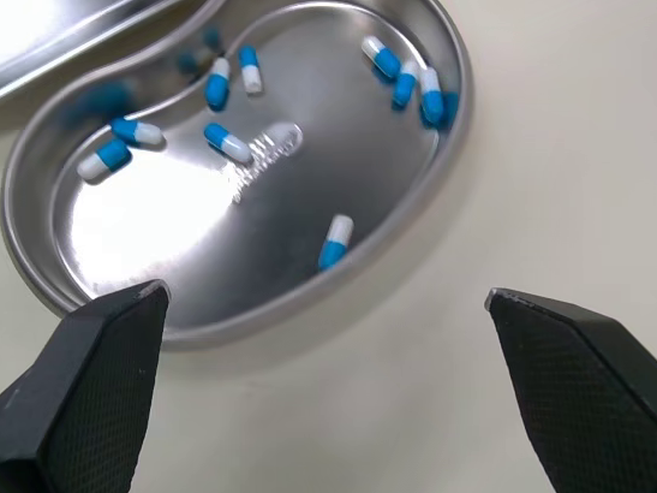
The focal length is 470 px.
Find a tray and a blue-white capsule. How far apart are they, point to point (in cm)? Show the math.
Tray: pixel (231, 235), depth ≈ 17.7 cm
Blue-white capsule: pixel (220, 138), depth ≈ 18.0 cm
Gap across the image ≈ 3.8 cm
Depth gap = 18.0 − 17.7 = 0.3 cm
Straight-line distance = √(gap across the image² + depth gap²) = √(3.8² + 0.3²) = 3.8 cm
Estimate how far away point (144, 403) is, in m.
0.086
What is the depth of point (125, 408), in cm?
7.5
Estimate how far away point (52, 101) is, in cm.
16.6
